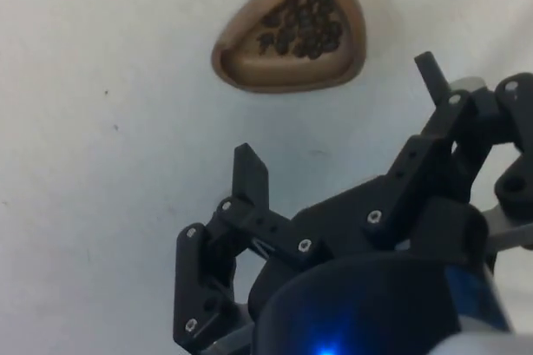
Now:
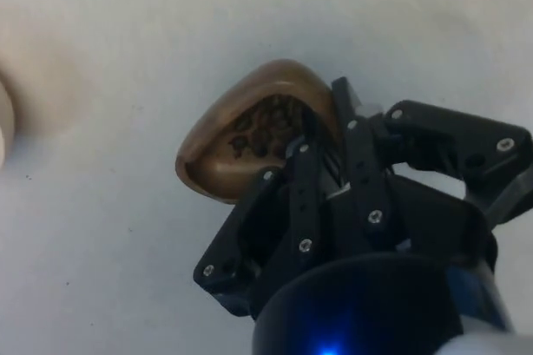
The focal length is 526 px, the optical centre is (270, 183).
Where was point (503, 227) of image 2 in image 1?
hidden
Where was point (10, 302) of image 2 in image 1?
out of view
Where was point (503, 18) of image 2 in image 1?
out of view
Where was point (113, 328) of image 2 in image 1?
[3, 314]
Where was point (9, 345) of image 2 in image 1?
out of view
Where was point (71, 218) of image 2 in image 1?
out of view
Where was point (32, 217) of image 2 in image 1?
out of view
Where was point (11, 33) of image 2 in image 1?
out of view
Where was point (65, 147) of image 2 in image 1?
out of view
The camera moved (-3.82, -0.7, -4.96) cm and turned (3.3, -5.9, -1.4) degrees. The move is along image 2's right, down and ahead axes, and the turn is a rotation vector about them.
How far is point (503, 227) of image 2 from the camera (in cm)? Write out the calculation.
Same point in image 1: hidden, so can't triangulate
Depth by eye ≈ 45.6 cm
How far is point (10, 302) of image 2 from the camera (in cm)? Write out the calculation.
Same point in image 1: out of view, so can't triangulate
Depth by eye ≈ 58.8 cm
